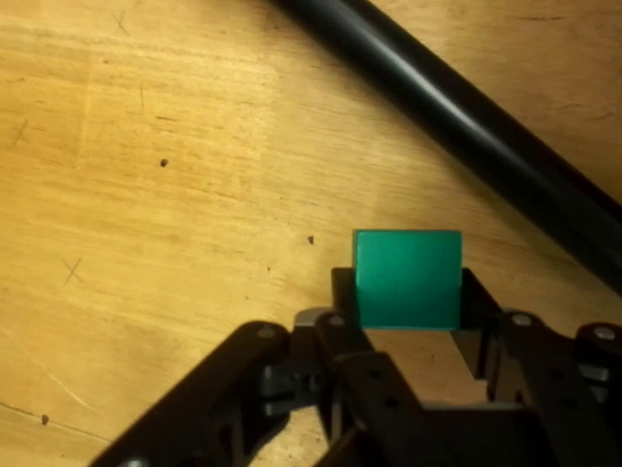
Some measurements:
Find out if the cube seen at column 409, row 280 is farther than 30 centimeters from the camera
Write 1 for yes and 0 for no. 0
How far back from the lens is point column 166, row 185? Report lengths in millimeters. 257 millimeters.
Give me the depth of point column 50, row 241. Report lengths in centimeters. 27.2 centimeters.
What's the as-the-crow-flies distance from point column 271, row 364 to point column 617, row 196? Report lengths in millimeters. 192 millimeters.
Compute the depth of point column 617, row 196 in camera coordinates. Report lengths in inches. 8.6 inches.
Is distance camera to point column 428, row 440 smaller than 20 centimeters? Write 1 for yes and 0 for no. 1
